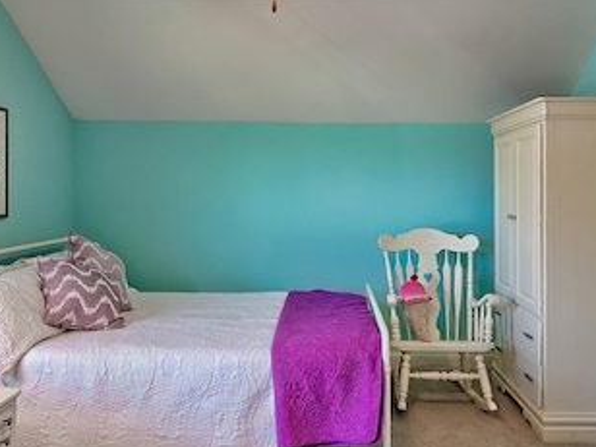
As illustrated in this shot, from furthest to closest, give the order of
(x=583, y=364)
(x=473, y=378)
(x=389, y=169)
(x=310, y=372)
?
(x=389, y=169) > (x=473, y=378) > (x=583, y=364) > (x=310, y=372)

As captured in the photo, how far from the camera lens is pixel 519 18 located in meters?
3.66

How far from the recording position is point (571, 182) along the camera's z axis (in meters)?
3.25

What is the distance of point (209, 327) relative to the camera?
10.4 ft

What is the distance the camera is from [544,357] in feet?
10.7

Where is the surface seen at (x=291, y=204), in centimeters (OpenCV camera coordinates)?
(-4, -13, 455)

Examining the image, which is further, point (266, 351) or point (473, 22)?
point (473, 22)

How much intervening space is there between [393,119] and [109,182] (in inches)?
81.5

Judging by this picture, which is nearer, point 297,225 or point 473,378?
point 473,378

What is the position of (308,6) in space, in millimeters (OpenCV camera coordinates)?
(67, -1237, 3706)

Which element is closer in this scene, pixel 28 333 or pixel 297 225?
pixel 28 333

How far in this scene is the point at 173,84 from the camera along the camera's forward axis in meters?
4.30

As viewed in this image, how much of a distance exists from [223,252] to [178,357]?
1877mm

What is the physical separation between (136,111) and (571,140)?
2874 millimetres

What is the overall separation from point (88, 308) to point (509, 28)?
281 centimetres

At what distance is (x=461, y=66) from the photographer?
4052 millimetres

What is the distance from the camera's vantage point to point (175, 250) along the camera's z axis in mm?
4607

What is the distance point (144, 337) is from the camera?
9.68 ft

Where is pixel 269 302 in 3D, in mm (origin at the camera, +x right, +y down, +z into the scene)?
(-164, 478, 3804)

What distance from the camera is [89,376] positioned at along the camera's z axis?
273 cm

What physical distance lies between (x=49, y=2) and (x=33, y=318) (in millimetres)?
1860

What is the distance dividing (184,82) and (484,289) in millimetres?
2505

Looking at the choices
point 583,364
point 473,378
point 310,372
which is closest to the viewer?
point 310,372
